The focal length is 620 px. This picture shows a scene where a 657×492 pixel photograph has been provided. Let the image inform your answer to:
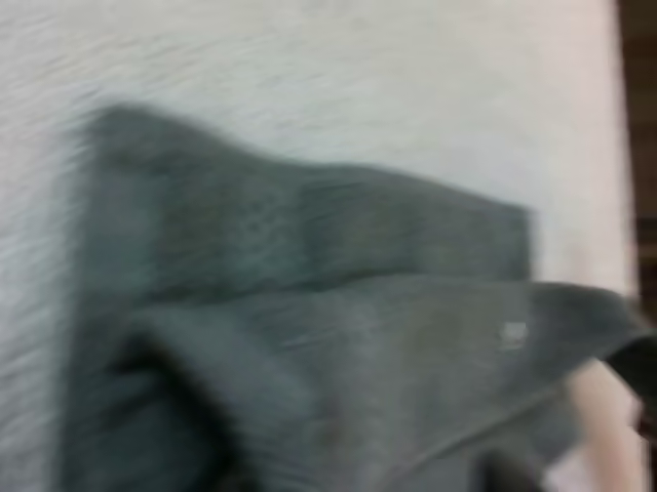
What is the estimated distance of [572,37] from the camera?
42.3 cm

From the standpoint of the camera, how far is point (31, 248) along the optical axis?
11.3 cm

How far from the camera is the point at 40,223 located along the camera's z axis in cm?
11.4

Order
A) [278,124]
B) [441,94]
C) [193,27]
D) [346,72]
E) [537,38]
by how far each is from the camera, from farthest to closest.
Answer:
[537,38] → [441,94] → [346,72] → [278,124] → [193,27]

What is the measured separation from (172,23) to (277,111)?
38mm

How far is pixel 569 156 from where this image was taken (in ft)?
1.312

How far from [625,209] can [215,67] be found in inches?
17.73

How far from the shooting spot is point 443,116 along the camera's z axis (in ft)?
0.842

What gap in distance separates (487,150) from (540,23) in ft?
0.409

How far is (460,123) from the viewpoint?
270 mm

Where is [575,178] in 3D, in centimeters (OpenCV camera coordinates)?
(15.1, -5.1, 40.7)

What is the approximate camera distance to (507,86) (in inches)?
12.51

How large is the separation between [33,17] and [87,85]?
0.049ft

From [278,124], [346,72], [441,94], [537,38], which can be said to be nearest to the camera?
[278,124]

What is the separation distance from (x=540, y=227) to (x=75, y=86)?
0.900ft

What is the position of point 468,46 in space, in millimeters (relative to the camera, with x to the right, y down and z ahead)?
(57, -94, 281)

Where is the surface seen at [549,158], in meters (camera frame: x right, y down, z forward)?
(0.122, -0.058, 0.367)

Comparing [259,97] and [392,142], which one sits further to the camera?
[392,142]

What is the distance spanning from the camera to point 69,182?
0.390 feet

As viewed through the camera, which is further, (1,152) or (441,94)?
(441,94)

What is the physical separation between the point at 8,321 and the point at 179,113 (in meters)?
0.059

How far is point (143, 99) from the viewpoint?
0.134m

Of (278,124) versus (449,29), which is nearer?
(278,124)
